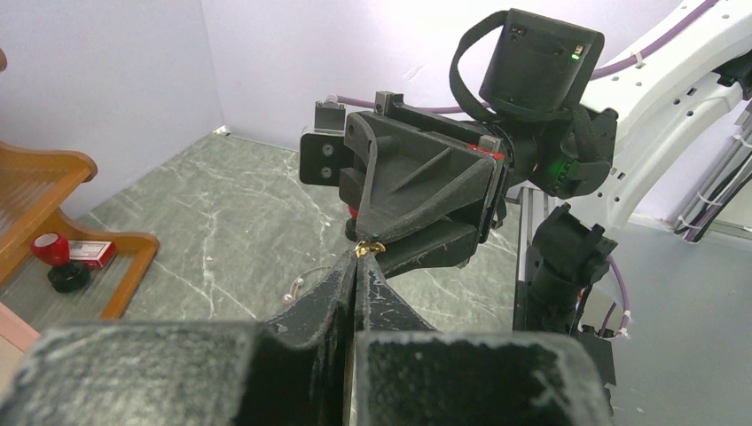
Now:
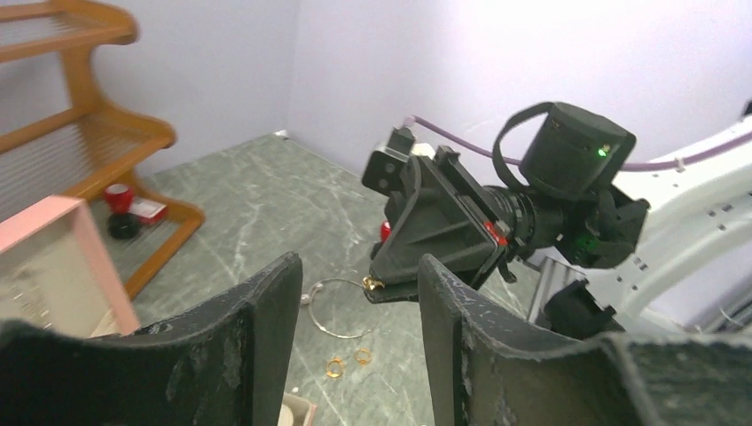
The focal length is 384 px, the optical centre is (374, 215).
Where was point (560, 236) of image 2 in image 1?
[535, 166]
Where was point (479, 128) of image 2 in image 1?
[422, 73]
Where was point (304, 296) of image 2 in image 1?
[287, 297]
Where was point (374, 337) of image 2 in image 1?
hidden
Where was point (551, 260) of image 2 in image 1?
[528, 189]
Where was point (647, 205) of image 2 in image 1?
[615, 114]
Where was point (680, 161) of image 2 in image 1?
[638, 56]
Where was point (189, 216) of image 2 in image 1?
[141, 246]
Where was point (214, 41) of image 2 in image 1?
[111, 47]
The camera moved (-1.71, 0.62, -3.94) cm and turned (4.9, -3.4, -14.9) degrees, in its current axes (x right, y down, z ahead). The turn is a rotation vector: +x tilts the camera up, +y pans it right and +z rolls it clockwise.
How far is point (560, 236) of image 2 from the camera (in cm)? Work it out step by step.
Match in image 1: (535, 166)
Lens distortion: small
Corrected for the turn = (535, 166) rotated by (-4.9, 3.4, 14.9) degrees = (565, 245)
Shift in y = 245 - 236 = 9 px, too small to triangulate
Estimated depth ≈ 33.4 cm
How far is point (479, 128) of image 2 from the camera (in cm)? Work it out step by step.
Match in image 1: (422, 73)
Lens distortion: small
Corrected for the turn = (422, 73) rotated by (-4.9, 3.4, 14.9) degrees = (474, 127)
Shift in x = 474 - 479 = -5 px, too small to triangulate
Estimated depth ≈ 75.9 cm
